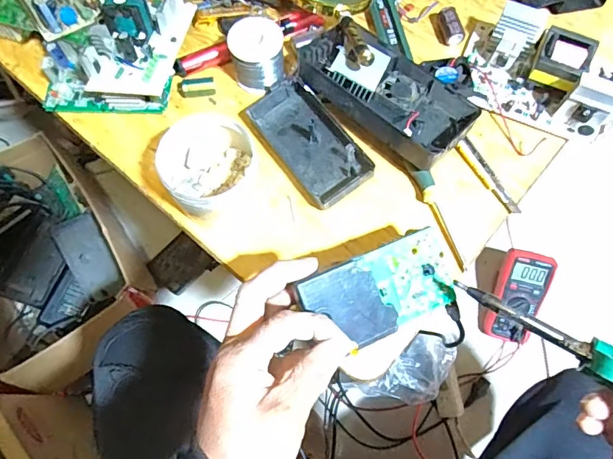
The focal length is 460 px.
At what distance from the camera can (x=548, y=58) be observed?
432mm

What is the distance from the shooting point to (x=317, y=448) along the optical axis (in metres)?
0.808

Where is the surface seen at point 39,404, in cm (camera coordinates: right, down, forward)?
(-41.9, 27.6, 74.4)

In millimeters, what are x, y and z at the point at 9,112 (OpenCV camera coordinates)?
(-688, -272, 1104)

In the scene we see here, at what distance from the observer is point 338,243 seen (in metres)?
0.420

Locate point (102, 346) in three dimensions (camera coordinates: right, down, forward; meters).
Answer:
(-0.219, 0.127, 0.508)

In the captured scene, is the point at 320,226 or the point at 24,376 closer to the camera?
the point at 320,226

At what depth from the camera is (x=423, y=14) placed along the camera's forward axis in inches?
20.19

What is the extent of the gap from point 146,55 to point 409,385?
2.082 feet

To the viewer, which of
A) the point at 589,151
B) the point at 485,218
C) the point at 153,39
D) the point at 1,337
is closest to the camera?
the point at 485,218

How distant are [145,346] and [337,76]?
0.346 metres

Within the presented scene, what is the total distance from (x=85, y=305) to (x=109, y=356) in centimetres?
38.7

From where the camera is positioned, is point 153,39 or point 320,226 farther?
point 153,39

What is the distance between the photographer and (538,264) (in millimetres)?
833

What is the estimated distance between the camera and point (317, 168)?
1.458 ft

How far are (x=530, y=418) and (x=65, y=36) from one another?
66.3 cm

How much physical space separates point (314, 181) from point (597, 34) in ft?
1.217

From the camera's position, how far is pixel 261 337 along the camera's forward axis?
0.997 feet

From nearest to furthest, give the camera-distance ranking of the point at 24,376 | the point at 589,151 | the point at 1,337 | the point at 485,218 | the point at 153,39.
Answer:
the point at 485,218 → the point at 153,39 → the point at 24,376 → the point at 1,337 → the point at 589,151

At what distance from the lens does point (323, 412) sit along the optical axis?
857 millimetres

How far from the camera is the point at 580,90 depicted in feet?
1.381

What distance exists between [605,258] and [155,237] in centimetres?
106.8

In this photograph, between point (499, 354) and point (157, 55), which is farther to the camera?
point (499, 354)
